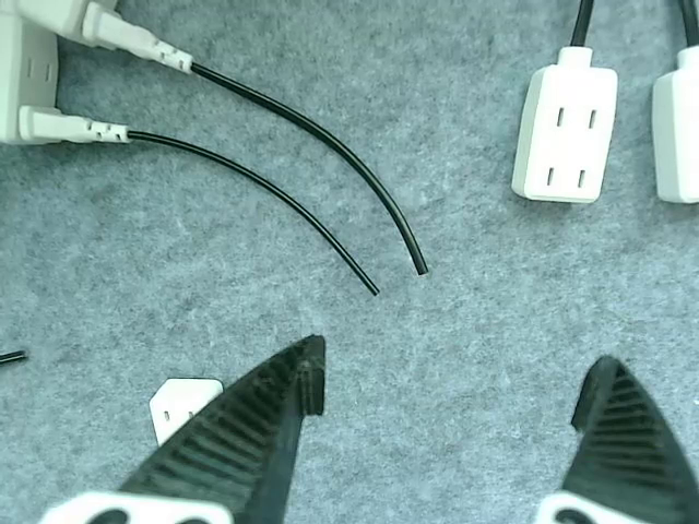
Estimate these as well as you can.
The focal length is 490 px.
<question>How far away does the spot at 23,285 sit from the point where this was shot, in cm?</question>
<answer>About 24.1 centimetres from the camera.</answer>
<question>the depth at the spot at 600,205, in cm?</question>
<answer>21.0 centimetres or so.</answer>
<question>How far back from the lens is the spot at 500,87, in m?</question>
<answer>It's about 0.201 metres away.</answer>
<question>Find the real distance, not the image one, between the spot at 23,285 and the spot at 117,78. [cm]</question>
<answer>Around 11.3 centimetres.</answer>
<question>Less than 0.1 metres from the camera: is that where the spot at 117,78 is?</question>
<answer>No.</answer>
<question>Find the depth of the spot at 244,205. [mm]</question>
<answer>Its depth is about 222 millimetres.</answer>
